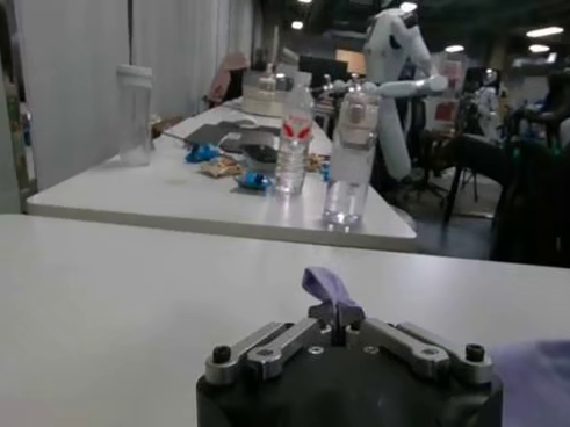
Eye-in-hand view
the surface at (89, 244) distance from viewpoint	0.45 meters
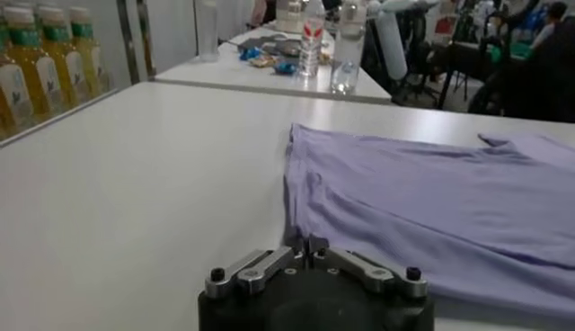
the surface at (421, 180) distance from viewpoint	0.37 meters
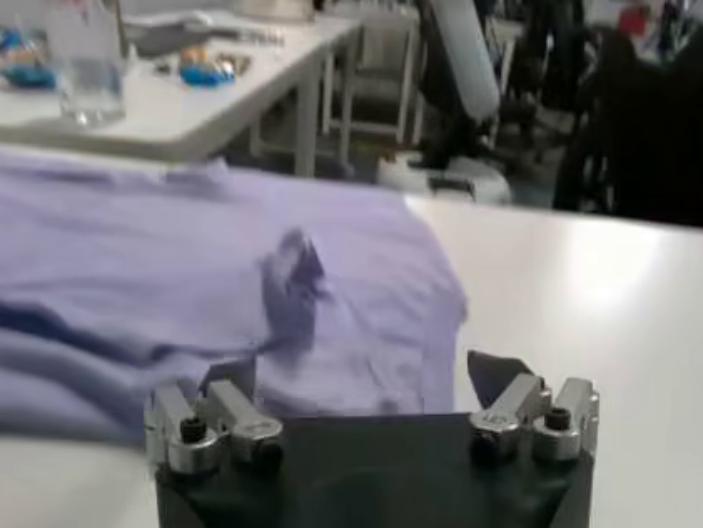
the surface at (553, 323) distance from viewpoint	0.33 meters
